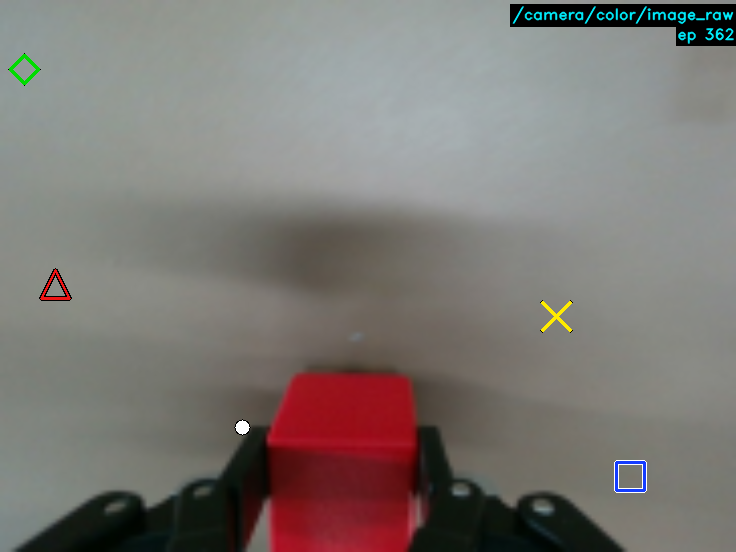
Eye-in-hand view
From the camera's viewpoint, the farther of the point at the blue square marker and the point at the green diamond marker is the point at the blue square marker.
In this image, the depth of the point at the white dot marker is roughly 8.0 inches.
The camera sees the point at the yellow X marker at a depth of 7.4 inches.
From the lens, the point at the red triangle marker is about 7.4 inches away.
